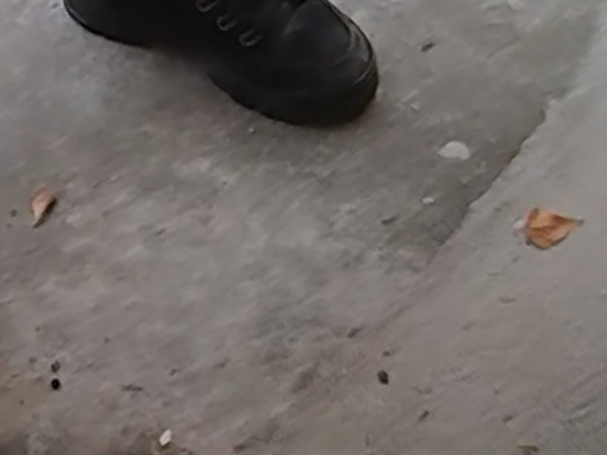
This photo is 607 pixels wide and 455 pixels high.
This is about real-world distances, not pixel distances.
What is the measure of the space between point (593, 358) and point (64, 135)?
381 millimetres

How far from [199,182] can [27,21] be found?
209 millimetres

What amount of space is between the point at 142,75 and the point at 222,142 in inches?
3.41

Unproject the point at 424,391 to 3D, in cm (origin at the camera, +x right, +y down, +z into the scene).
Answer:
(7.0, 9.6, 50.8)

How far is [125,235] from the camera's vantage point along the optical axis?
0.567 m

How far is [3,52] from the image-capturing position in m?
0.644

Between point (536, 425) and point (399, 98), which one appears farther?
point (399, 98)

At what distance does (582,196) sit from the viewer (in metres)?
0.563

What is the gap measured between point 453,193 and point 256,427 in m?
0.199

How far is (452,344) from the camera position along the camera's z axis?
0.521 meters

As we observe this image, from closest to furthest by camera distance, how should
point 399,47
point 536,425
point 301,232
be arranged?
1. point 536,425
2. point 301,232
3. point 399,47

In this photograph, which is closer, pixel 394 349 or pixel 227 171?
pixel 394 349

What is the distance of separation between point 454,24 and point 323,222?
0.194m

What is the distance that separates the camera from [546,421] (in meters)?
0.498

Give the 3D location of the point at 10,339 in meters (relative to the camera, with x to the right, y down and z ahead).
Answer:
(-0.181, 0.069, 0.532)

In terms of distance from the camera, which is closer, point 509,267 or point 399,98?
point 509,267

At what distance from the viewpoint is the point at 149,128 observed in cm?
60.5

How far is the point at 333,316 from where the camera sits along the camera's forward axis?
53.2cm

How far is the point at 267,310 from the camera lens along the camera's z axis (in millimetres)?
536

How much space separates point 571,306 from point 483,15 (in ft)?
0.779

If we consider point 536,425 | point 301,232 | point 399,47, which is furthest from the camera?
point 399,47

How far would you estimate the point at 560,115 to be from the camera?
0.594m

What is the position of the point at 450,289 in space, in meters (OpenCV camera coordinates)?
(0.092, 0.039, 0.538)
